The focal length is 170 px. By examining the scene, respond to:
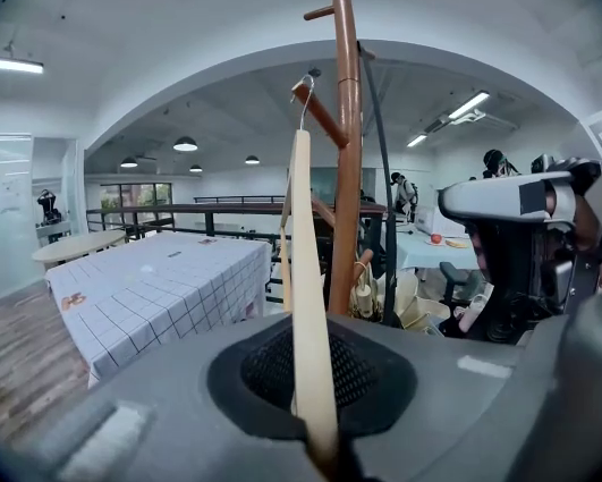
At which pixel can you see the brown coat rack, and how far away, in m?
[344,168], 0.202 m

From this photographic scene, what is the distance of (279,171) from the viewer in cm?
558.3

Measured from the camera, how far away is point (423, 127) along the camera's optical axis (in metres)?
3.596

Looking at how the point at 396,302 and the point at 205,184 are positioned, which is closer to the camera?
the point at 396,302

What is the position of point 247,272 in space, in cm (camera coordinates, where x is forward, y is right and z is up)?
(88.1, -28.2, -17.0)

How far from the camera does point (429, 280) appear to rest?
2038 mm

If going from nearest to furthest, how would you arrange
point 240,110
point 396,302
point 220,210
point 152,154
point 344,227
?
1. point 344,227
2. point 396,302
3. point 220,210
4. point 240,110
5. point 152,154

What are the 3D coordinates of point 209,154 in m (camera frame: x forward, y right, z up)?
(5.406, -3.405, 3.145)

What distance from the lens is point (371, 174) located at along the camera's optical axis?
5221 millimetres

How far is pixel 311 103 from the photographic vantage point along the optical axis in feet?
0.480

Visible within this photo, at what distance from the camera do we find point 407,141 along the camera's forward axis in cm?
437.2

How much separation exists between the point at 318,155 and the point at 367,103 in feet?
7.318

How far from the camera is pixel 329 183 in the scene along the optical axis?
18.285 ft

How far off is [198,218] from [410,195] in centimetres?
700.3

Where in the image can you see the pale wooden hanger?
(305,272)

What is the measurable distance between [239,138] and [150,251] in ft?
18.211

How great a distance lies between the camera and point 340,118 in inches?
7.37

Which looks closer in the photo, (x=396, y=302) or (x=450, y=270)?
(x=396, y=302)

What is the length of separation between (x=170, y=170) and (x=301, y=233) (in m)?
7.496
